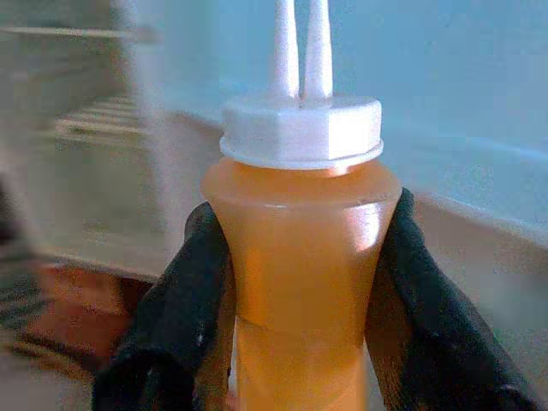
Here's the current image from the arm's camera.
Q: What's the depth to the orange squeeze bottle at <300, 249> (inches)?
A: Roughly 2.6in.
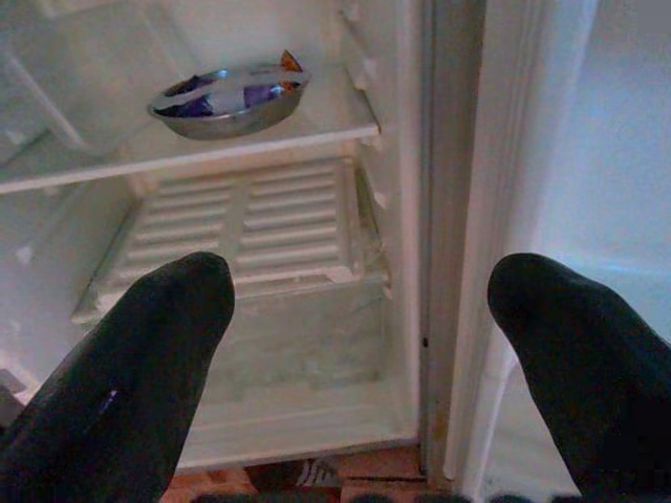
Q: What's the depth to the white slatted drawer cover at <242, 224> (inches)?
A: Roughly 21.1in.
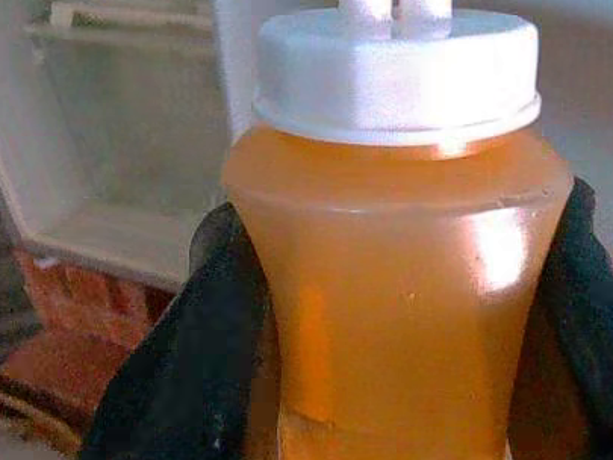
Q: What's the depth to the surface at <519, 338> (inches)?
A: Roughly 2.9in.
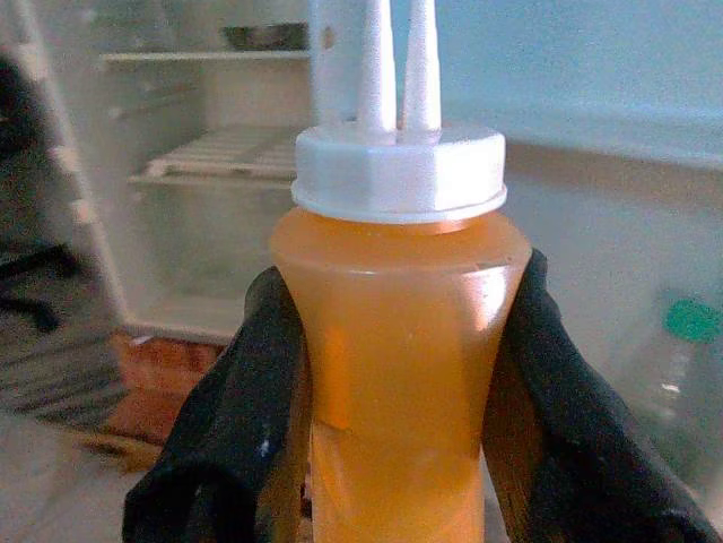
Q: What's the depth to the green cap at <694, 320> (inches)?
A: Roughly 11.3in.
